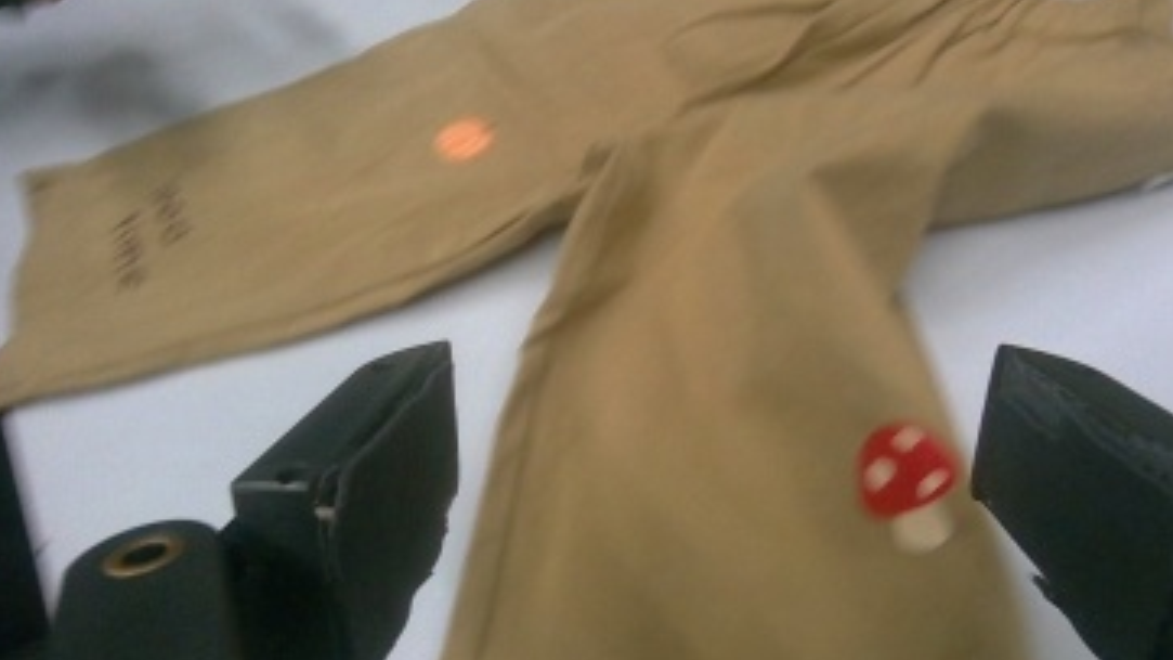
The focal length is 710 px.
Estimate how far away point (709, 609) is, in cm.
17.0
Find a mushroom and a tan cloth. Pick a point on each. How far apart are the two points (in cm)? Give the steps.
Mushroom: pixel (908, 469), depth ≈ 15.4 cm
Tan cloth: pixel (765, 112), depth ≈ 26.1 cm
Difference in the image plane ≈ 11.5 cm
Depth difference = 26.1 − 15.4 = 10.7 cm
Straight-line distance = √(difference in the image plane² + depth difference²) = √(11.5² + 10.7²) = 15.7 cm
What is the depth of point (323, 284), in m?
0.25
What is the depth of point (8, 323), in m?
0.25
